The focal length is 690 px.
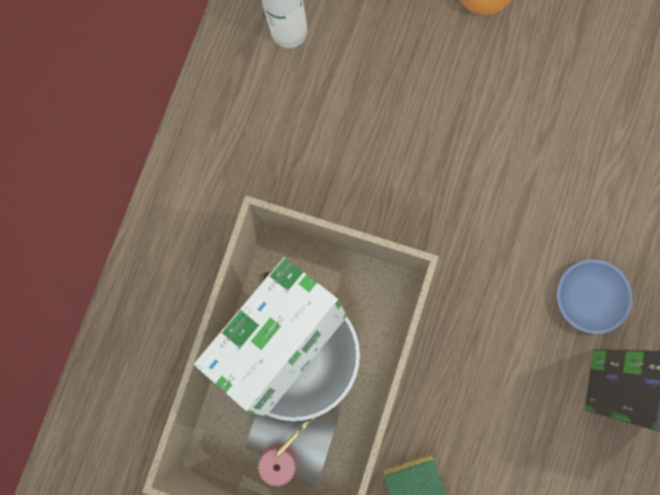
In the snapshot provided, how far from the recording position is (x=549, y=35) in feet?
2.706

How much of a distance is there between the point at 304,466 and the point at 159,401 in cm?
19.4

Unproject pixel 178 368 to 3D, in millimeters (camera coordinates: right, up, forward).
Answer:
(-172, -138, 789)

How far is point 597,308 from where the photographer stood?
0.775 metres

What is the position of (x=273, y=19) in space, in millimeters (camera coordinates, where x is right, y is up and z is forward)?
(-62, 253, 767)

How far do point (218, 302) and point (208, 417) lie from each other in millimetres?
163

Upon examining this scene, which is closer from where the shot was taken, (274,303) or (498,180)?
(274,303)

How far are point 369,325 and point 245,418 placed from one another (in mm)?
173

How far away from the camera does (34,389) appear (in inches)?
58.16

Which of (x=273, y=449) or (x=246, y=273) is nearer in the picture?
(x=273, y=449)

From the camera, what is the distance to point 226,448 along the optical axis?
77.2 centimetres

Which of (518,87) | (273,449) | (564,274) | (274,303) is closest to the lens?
(274,303)

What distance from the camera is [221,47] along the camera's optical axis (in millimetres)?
840

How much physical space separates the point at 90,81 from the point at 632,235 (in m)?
1.234

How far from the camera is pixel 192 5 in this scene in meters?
1.582

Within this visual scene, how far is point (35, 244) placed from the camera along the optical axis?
152.0 centimetres

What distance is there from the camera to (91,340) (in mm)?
798
